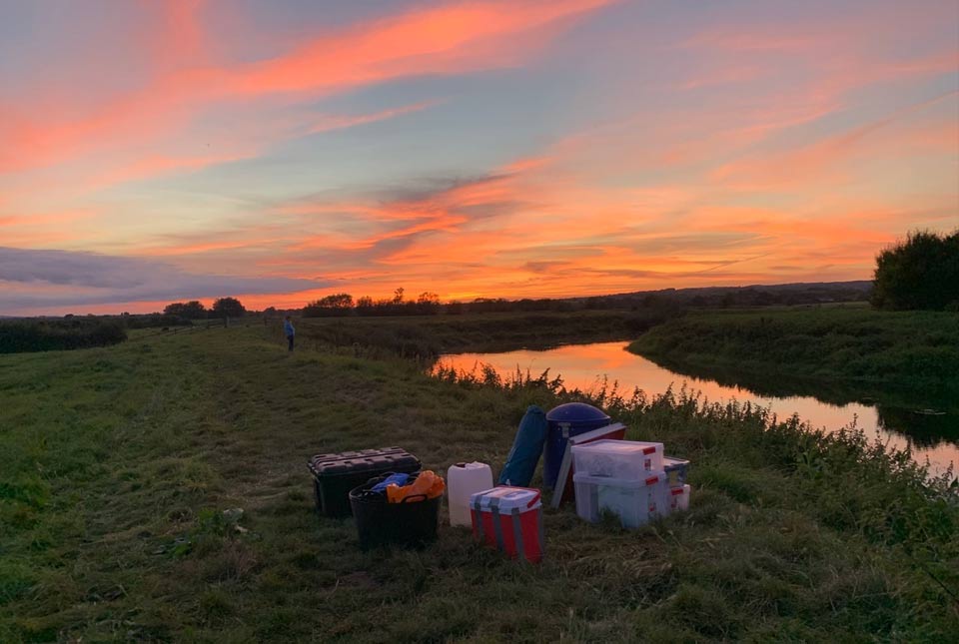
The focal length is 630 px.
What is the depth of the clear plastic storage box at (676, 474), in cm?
546.1
